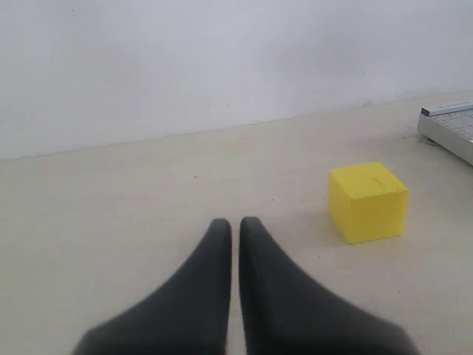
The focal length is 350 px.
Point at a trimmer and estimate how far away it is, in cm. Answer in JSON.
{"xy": [451, 129], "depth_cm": 51.7}
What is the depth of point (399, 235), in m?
0.393
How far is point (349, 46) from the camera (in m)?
0.652
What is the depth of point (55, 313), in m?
0.347
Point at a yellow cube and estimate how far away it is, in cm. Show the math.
Location: (367, 202)
Opposite edges: (328, 208), (408, 194)
Apparent span = sqrt((408 - 328)^2 + (208 - 194)^2) = 81 px
Real span: about 8.9 cm
Distance = focal length * real span / apparent span = 350 * 8.9 / 81 = 38.5 cm
